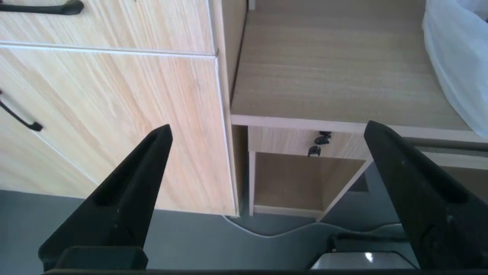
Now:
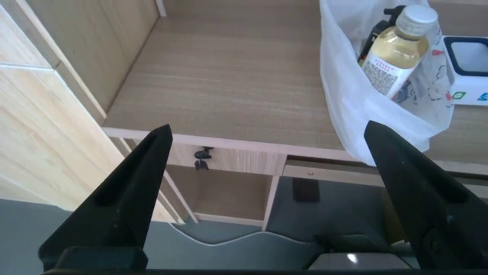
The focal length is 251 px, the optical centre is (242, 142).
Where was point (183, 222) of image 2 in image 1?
[238, 215]
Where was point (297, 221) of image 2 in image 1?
[350, 211]
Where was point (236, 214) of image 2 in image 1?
[296, 205]
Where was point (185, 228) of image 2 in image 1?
[240, 221]
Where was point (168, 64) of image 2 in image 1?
[273, 54]
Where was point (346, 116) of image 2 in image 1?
[486, 97]
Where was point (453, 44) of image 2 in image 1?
out of view
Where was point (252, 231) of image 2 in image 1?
[306, 223]
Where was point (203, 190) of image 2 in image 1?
[260, 183]
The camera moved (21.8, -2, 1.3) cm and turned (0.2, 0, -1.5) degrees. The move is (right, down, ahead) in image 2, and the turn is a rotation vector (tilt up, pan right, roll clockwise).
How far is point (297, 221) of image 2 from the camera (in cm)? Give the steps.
In image 1: (350, 211)
Lens distortion: small
Without the rotation = (350, 211) rotated by (-0.2, 0, 1.5) degrees = (348, 215)
Disparity in x = 348 - 297 = 51 px
Pixels from centre = 348 - 242 = 106 px
Depth = (focal length * move right - pixels from centre * move ahead) / disparity = (251 * 21.8 - 106 * 1.3) / 51 = (5471.8 - 137.8) / 51 = 5334 / 51 = 104.6 cm
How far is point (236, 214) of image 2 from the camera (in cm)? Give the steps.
In image 1: (296, 205)
Lens distortion: small
Without the rotation = (296, 205) rotated by (-0.2, 0, 1.5) degrees = (294, 207)
Disparity in x = 294 - 236 = 58 px
Pixels from centre = 294 - 242 = 52 px
Depth = (focal length * move right - pixels from centre * move ahead) / disparity = (251 * 21.8 - 52 * 1.3) / 58 = (5471.8 - 67.6) / 58 = 5404.2 / 58 = 93.2 cm
